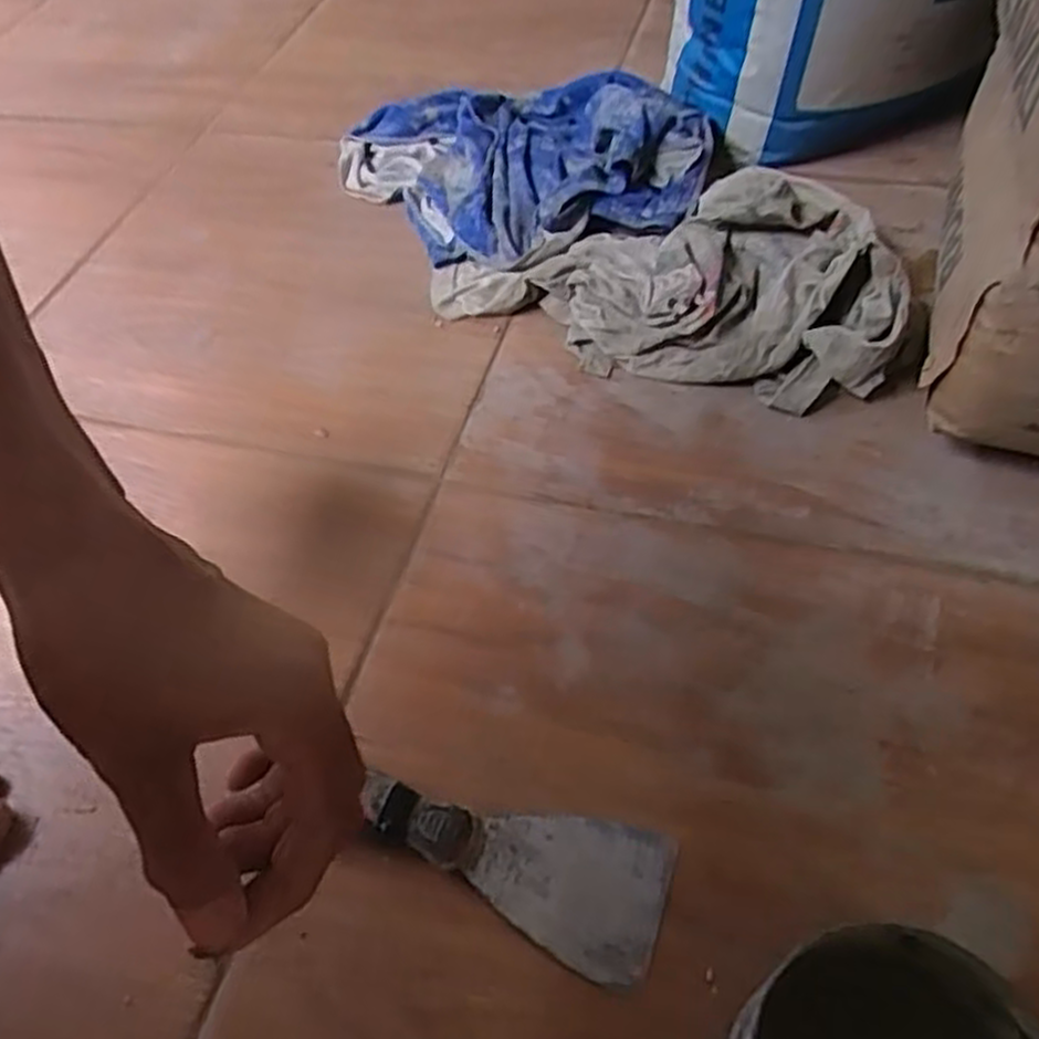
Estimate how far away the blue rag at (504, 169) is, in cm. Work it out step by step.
Opposite edges: (344, 190), (715, 146)
Actual size ≈ 32.0 cm
Size in the image = √((715 − 344)² + (190 − 146)²) = 374 px
Focal length ≈ 870 px
Distance = focal length × actual size / size in the image = 870 × 32.0 / 374 = 74.4 cm
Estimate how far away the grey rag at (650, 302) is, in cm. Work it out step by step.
Opposite edges: (433, 270), (902, 364)
Actual size ≈ 35.1 cm
Size in the image = √((902 − 433)² + (364 − 270)²) = 478 px
Distance = focal length × actual size / size in the image = 870 × 35.1 / 478 = 63.9 cm
